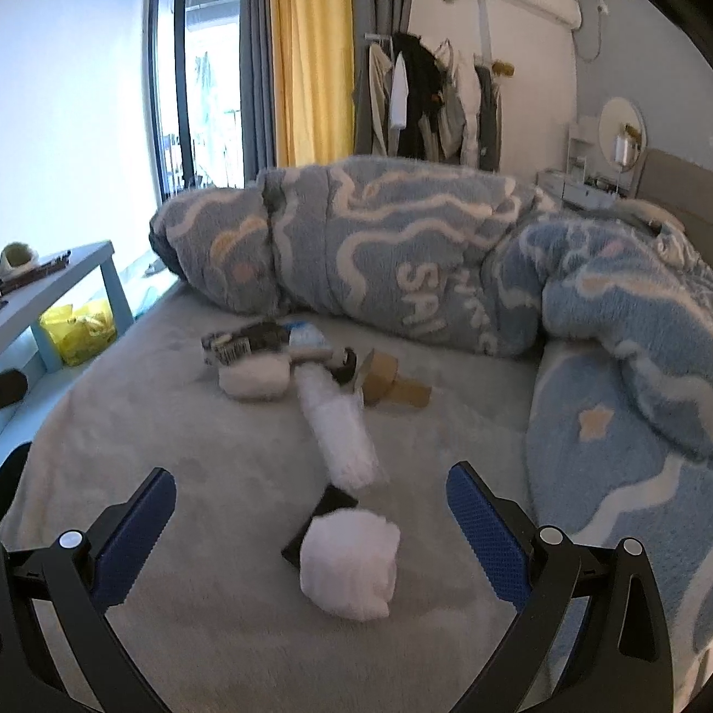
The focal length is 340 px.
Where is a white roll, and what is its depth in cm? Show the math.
Position in the image: (339, 433)
Endpoints: (314, 435), (362, 415)
Span in the image = sqrt((362 - 314)**2 + (435 - 415)**2) = 52 px
Real span ~ 3.5 cm
Distance = focal length * real span / span in the image = 340 * 3.5 / 52 = 22.9 cm
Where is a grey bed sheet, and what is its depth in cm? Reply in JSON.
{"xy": [180, 439], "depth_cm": 24.1}
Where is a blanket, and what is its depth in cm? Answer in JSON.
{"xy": [448, 263], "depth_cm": 34.8}
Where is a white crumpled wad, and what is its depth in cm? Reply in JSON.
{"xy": [347, 563], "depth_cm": 13.6}
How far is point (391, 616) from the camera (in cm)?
14.1
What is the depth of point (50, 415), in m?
0.250
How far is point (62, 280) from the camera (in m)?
0.613
